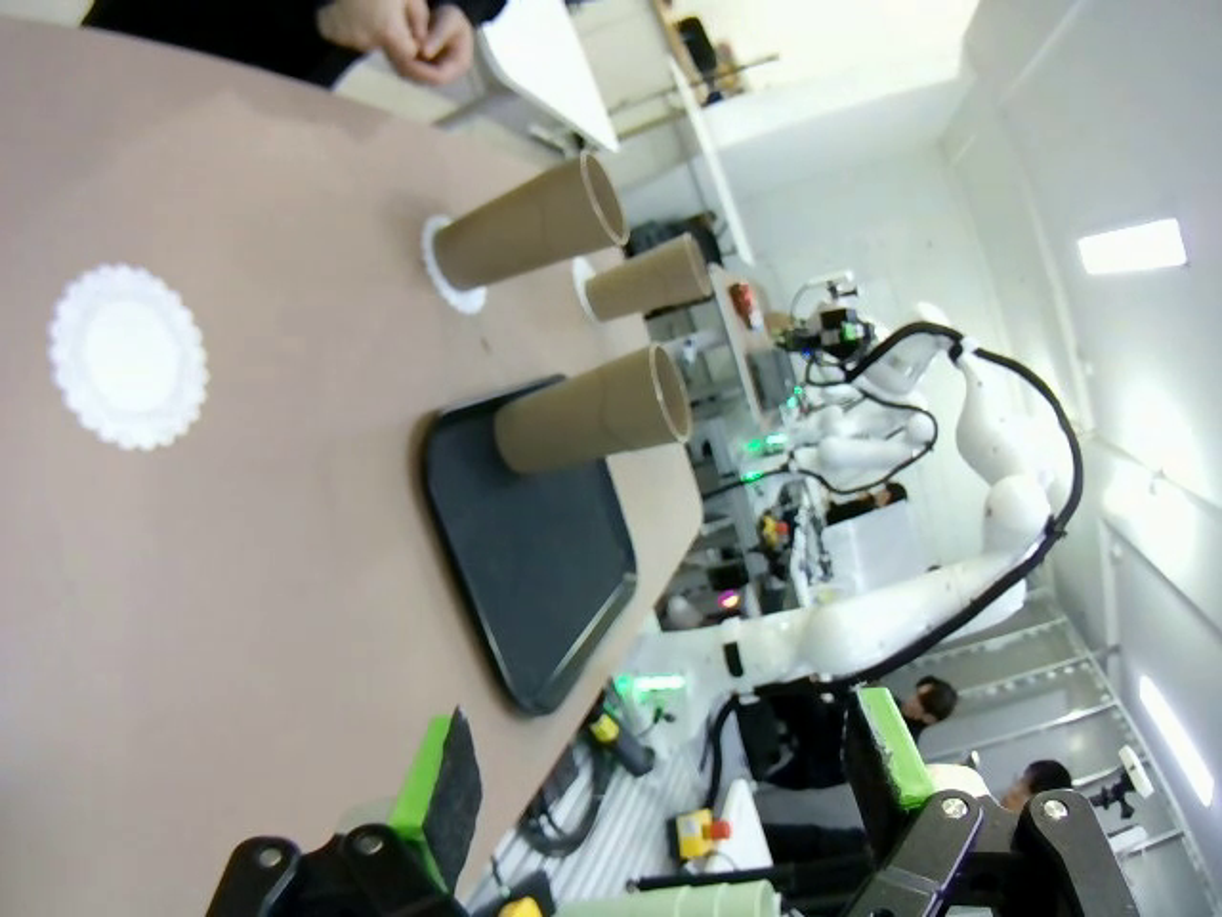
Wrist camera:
### Am I right that the cup @ (625, 405) is wider than 16 centimetres? (Y/N)
N.

### how long is the cup @ (625, 405)
17.1 centimetres.

